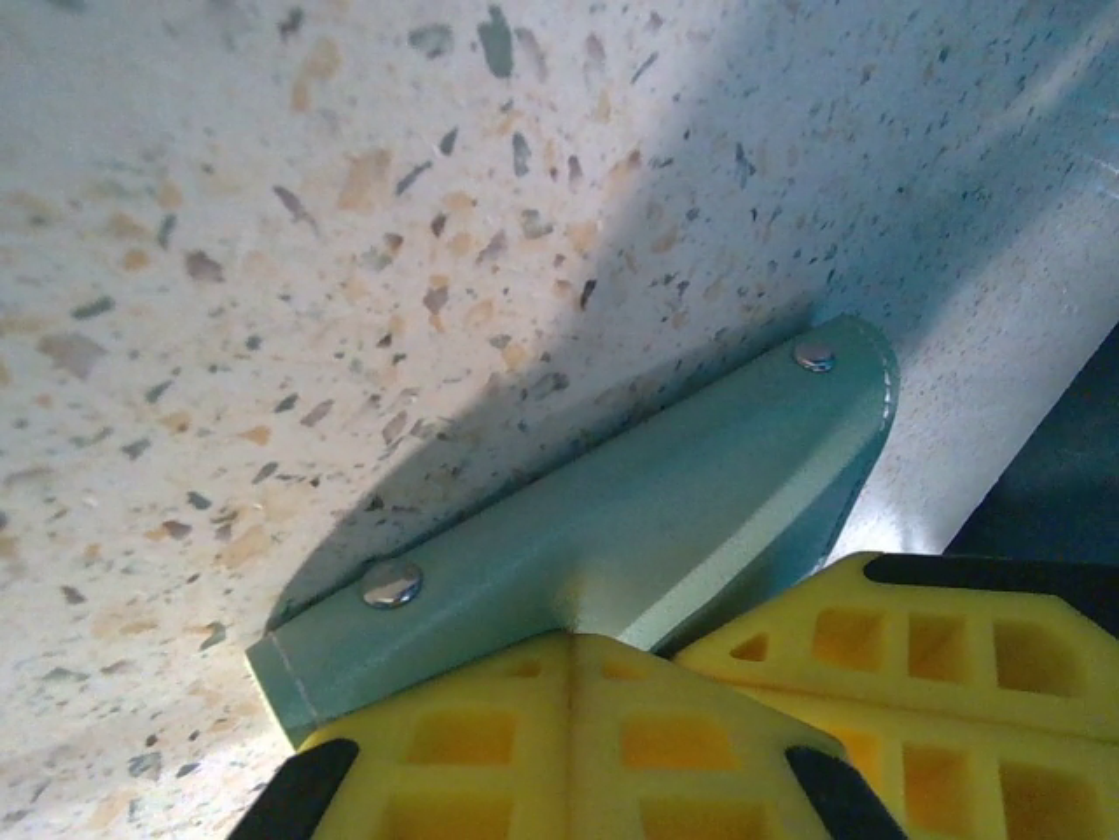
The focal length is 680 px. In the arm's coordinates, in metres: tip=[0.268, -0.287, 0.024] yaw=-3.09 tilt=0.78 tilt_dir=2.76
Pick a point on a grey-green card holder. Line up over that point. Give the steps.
Grey-green card holder: at (612, 524)
Spot straight below the gripper: (498, 593)
Error right in the image ≈ 0.010 m
Error up in the image ≈ 0.022 m
Image right, in the arm's axes = (cos(yaw), sin(yaw)) = (cos(-3.09), sin(-3.09)) = (-0.999, -0.052)
Image up, in the arm's axes = (-sin(yaw), cos(yaw)) = (0.052, -0.999)
Move = error right · image right + error up · image up = 0.010 · (-0.999, -0.052) + 0.022 · (0.052, -0.999) = (-0.009, -0.022) m
New position = tip + move = (0.268, -0.287) + (-0.009, -0.022) = (0.259, -0.309) m
Length of the move = √((-0.009)² + (-0.022)²) = 0.024 m
Lined up before moving (within 0.02 m)? 0.024 ≥ 0.02, so no
